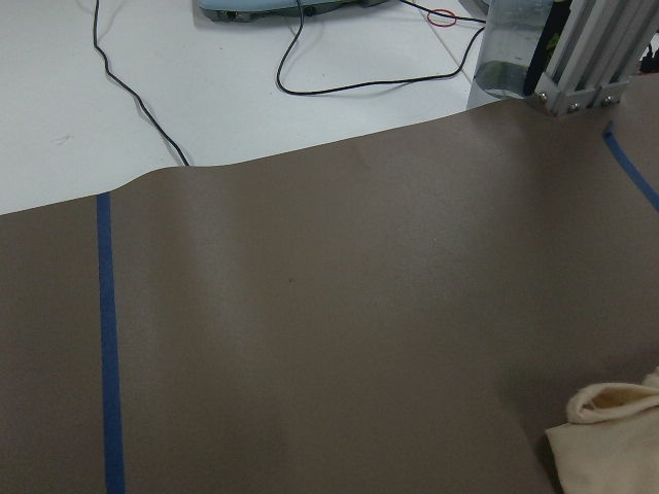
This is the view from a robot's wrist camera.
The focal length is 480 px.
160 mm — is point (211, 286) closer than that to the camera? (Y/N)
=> N.
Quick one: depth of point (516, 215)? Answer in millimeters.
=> About 350 mm.
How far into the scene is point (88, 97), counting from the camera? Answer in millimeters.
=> About 589 mm.
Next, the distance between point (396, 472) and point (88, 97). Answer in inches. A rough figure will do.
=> About 22 in.
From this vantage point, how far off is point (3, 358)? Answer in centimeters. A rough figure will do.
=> About 30 cm.
